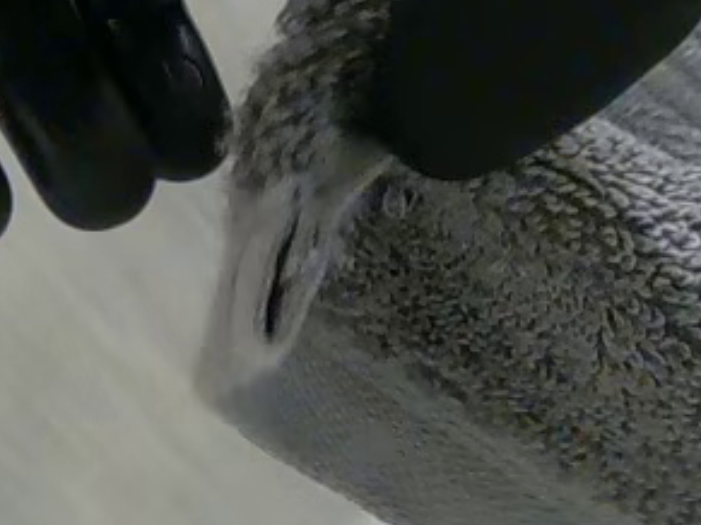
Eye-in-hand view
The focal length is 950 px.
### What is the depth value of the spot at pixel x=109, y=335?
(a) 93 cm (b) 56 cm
(b)

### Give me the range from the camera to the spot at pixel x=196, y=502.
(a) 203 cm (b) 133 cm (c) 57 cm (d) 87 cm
(c)

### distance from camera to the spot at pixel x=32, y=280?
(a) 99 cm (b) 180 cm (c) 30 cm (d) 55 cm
(d)

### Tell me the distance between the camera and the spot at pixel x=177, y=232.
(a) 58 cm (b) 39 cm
(a)

